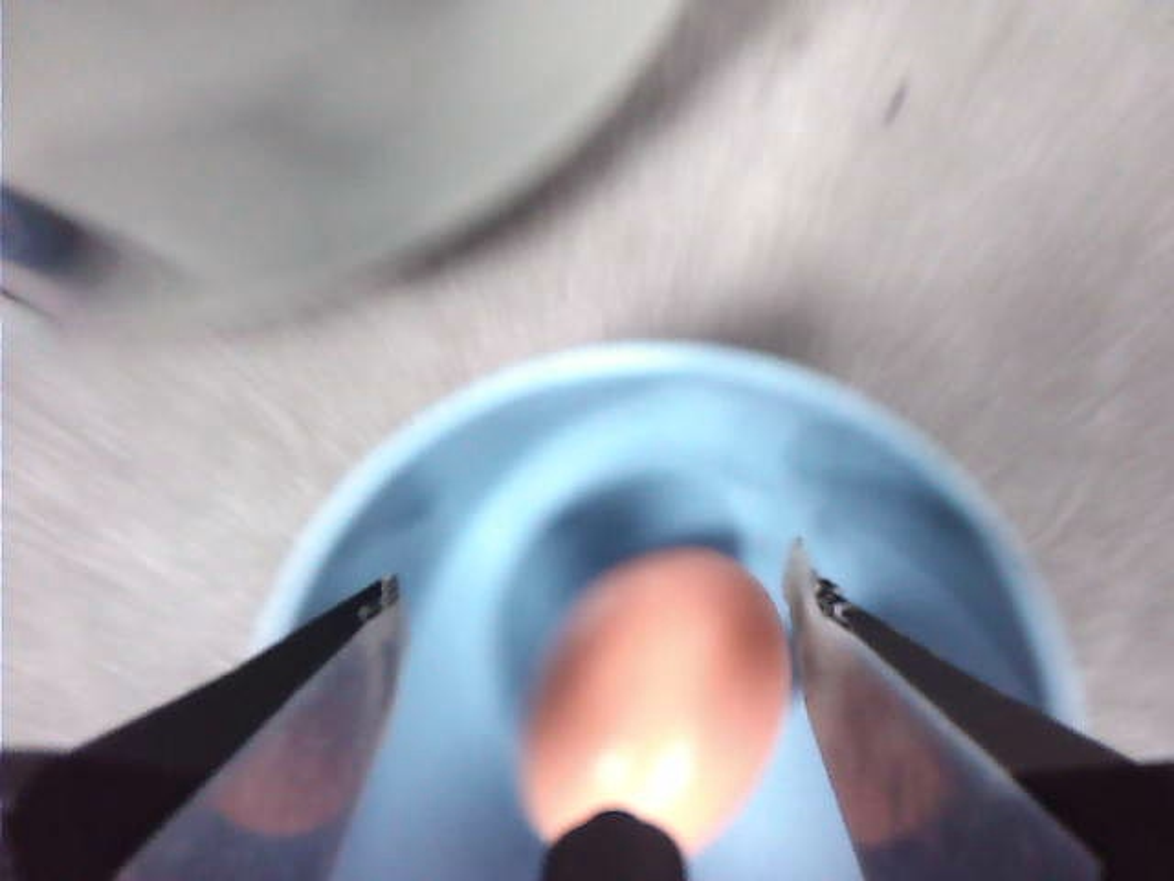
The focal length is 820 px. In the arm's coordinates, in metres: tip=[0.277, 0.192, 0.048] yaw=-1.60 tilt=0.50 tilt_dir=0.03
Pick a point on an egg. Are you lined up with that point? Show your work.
Egg: at (661, 689)
Where the gripper would land: (602, 595)
Gap right in the image ~ 0.010 m
Gap up in the image ~ -0.015 m
Image right, in the arm's axes = (cos(yaw), sin(yaw)) = (cos(-1.60), sin(-1.60)) = (-0.029, -1.000)
Image up, in the arm's axes = (-sin(yaw), cos(yaw)) = (1.000, -0.029)
Move = gap right * image right + gap up * image up = 0.010 * (-0.029, -1.000) + (-0.015) * (1.000, -0.029) = (-0.015, -0.010) m
Goal = tip + move = (0.277, 0.192) + (-0.015, -0.010) = (0.262, 0.182) m
Length of the move = sqrt((-0.015)**2 + (-0.010)**2) = 0.018 m
Lined up (within 0.02 m)? 0.018 < 0.02, so yes
